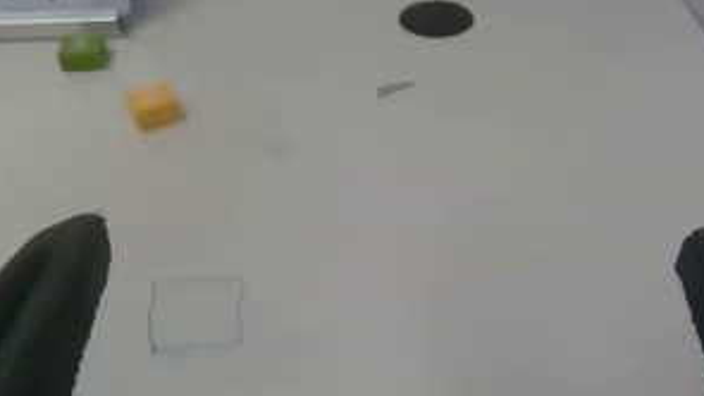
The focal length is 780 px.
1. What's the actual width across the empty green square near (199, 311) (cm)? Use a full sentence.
A grasp on the empty green square near (199, 311) requires a jaw opening of about 5 cm.
